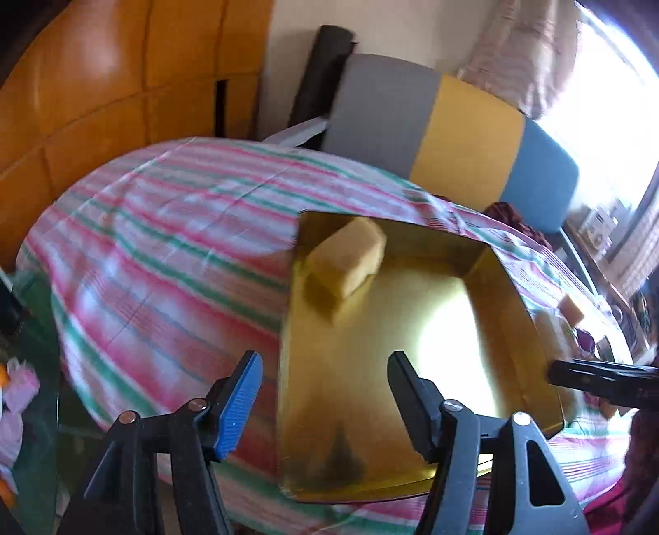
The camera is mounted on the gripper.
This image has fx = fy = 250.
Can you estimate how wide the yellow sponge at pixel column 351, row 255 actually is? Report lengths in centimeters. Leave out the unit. 5.7
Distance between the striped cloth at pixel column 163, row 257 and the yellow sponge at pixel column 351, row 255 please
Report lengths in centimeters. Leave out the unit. 22.6
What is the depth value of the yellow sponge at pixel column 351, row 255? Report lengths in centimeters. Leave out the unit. 24.8
